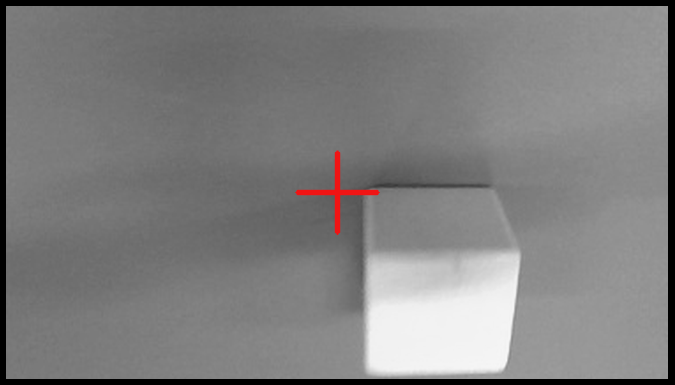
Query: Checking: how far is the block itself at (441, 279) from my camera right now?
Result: 8.5 inches
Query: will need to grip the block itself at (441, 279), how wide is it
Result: 1.9 inches
